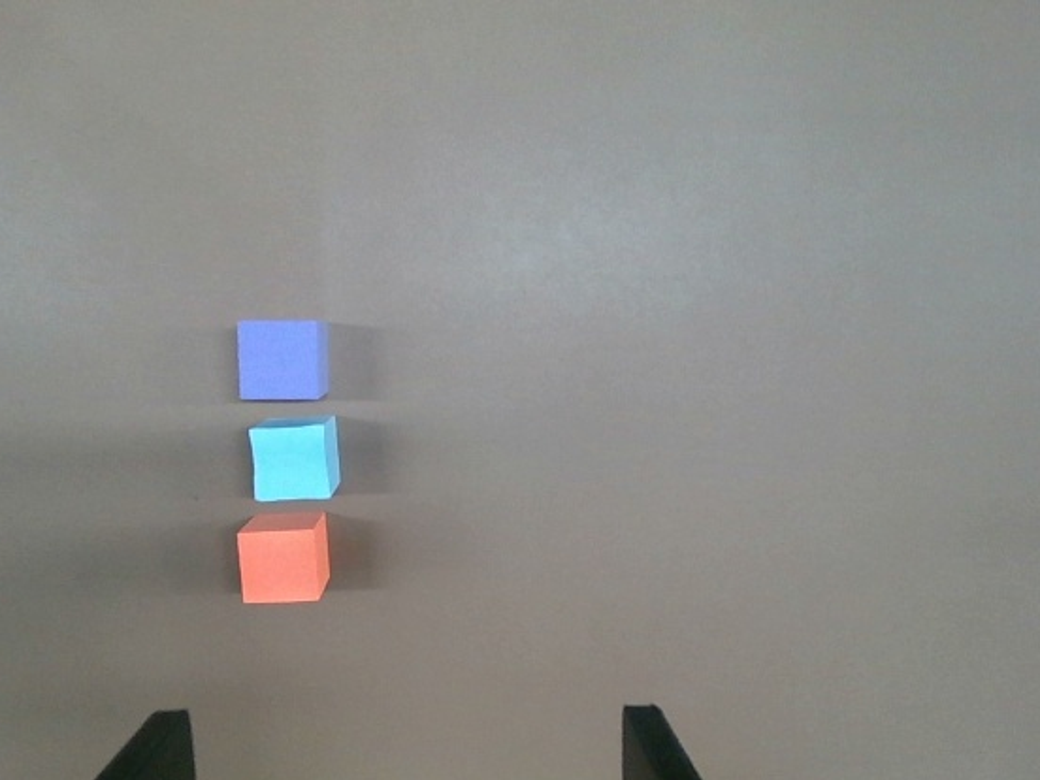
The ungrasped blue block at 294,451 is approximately 7 centimetres in width.
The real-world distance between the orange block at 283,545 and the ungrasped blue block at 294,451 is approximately 8 centimetres.
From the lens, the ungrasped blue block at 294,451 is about 58 centimetres away.
